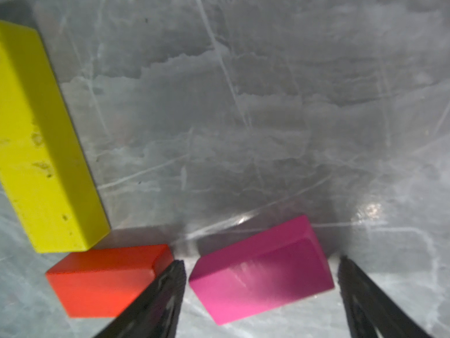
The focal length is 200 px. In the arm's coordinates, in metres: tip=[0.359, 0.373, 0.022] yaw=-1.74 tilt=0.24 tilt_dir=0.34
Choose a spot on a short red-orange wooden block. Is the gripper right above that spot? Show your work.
Short red-orange wooden block: at (102, 279)
Going straight down, the gripper lands at: (255, 271)
Offset right in the picture ≈ -0.073 m
Offset up in the picture ≈ -0.002 m
Picture right, in the arm's axes = (cos(yaw), sin(yaw)) = (cos(-1.74), sin(-1.74)) = (-0.168, -0.986)
Picture up, in the arm's axes = (-sin(yaw), cos(yaw)) = (0.986, -0.168)
Move = offset right × picture right + offset up × picture up = -0.073 × (-0.168, -0.986) + (-0.002) × (0.986, -0.168) = (0.010, 0.072) m
Goal = tip + move = (0.359, 0.373) + (0.010, 0.072) = (0.369, 0.445) m
Length of the move = √(0.010² + 0.072²) = 0.073 m
Lined up (within 0.02 m)? 0.073 ≥ 0.02, so no
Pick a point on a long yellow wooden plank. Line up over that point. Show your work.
Long yellow wooden plank: at (30, 134)
Going straight down, the gripper lands at: (255, 271)
Offset right in the picture ≈ -0.088 m
Offset up in the picture ≈ 0.063 m
Picture right, in the arm's axes = (cos(yaw), sin(yaw)) = (cos(-1.74), sin(-1.74)) = (-0.168, -0.986)
Picture up, in the arm's axes = (-sin(yaw), cos(yaw)) = (0.986, -0.168)
Move = offset right × picture right + offset up × picture up = -0.088 × (-0.168, -0.986) + 0.063 × (0.986, -0.168) = (0.077, 0.076) m
Goal = tip + move = (0.359, 0.373) + (0.077, 0.076) = (0.436, 0.449) m
Length of the move = √(0.077² + 0.076²) = 0.108 m
Lined up before moving (within 0.02 m)? 0.108 ≥ 0.02, so no
